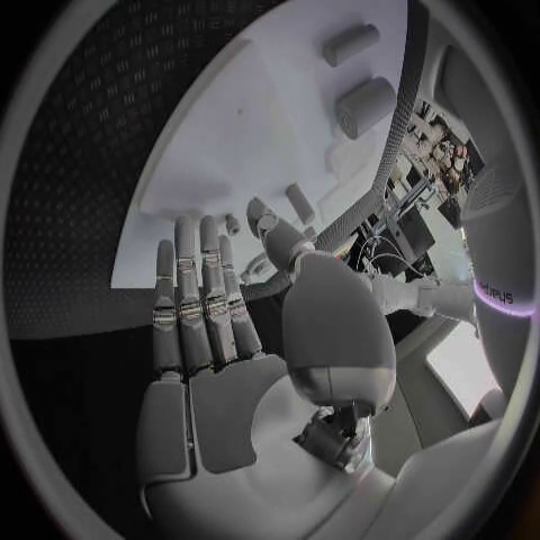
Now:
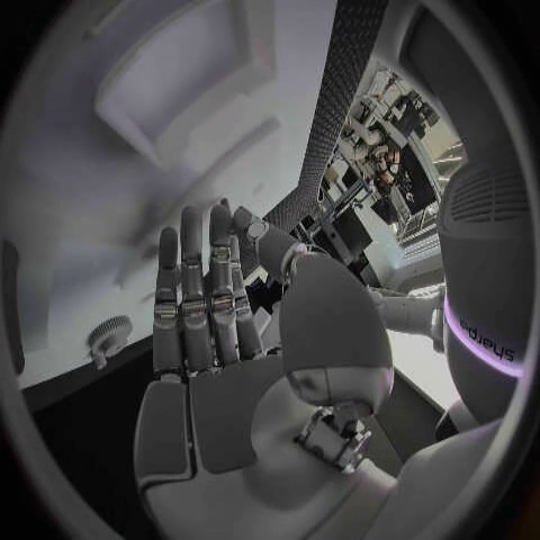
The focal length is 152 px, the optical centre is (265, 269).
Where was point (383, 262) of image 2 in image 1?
[446, 267]
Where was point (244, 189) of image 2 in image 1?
[348, 191]
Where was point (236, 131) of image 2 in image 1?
[353, 167]
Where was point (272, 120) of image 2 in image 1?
[365, 161]
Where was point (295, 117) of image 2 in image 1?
[374, 157]
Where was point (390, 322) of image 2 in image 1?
[441, 307]
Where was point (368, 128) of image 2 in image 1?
[429, 123]
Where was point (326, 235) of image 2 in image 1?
[391, 233]
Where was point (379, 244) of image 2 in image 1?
[442, 247]
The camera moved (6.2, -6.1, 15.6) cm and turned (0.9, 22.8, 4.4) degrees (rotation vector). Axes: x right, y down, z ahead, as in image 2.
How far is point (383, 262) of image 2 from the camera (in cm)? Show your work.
Match in image 1: (446, 267)
Lens distortion: too large to triangulate
Depth by eye ≈ 304.0 cm
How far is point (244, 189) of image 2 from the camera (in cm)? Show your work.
Match in image 1: (348, 191)
Lens distortion: too large to triangulate
Depth by eye ≈ 15.0 cm
